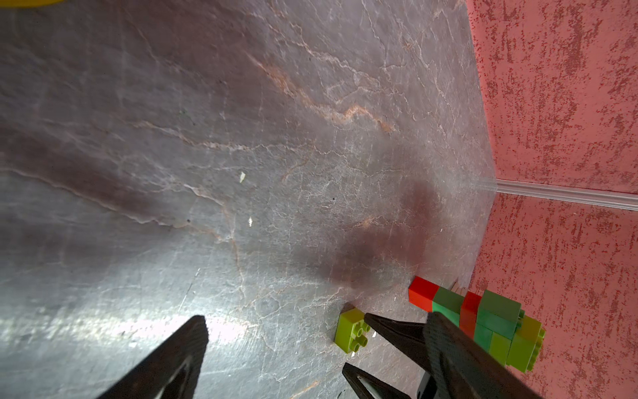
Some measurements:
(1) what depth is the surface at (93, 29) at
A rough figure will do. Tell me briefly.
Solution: 9 centimetres from the camera.
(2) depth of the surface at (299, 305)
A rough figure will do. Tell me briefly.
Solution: 20 centimetres, roughly.
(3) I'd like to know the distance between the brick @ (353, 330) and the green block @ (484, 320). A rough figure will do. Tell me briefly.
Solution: Close to 19 centimetres.
